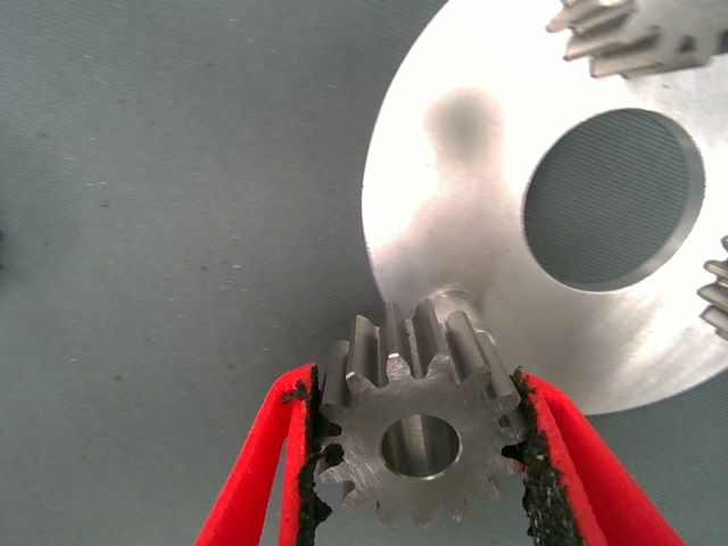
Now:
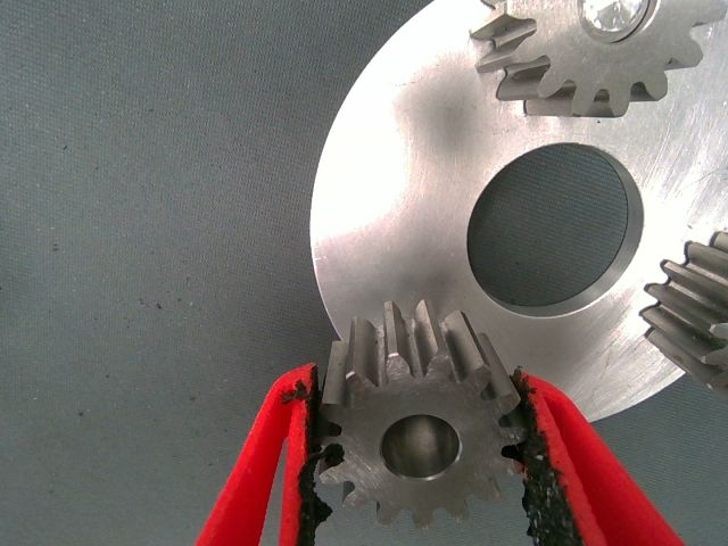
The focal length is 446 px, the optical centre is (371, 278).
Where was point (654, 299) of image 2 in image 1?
[714, 277]
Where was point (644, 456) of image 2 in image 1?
[690, 448]
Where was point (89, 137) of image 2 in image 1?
[146, 90]
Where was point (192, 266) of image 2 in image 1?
[240, 227]
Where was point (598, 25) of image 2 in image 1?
out of view
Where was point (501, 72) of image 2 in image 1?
[568, 30]
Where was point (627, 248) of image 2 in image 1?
[684, 223]
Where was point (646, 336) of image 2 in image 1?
[703, 315]
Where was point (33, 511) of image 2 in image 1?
[64, 477]
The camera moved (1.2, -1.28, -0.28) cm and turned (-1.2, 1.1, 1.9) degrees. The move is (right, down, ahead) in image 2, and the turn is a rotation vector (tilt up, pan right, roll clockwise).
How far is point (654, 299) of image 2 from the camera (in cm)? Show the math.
Same point in image 1: (714, 277)
Lens distortion: small
Without the rotation = (714, 277) rotated by (1.2, -1.1, -1.9) degrees = (700, 257)
Disparity in x = 700 - 654 = 46 px
Pixels from centre = 700 - 371 = 329 px
Depth = (focal length * move right - pixels from centre * move ahead) / disparity = (446 * 1.2 - 329 * (-0.28)) / 46 = (535.2 - (-92.12)) / 46 = 627.32 / 46 = 13.6 cm
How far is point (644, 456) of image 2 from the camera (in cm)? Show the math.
Same point in image 1: (690, 448)
Lens distortion: small
Without the rotation = (690, 448) rotated by (1.2, -1.1, -1.9) degrees = (680, 425)
Disparity in x = 680 - 644 = 36 px
Pixels from centre = 680 - 371 = 309 px
Depth = (focal length * move right - pixels from centre * move ahead) / disparity = (446 * 1.2 - 309 * (-0.28)) / 36 = (535.2 - (-86.52)) / 36 = 621.72 / 36 = 17.3 cm
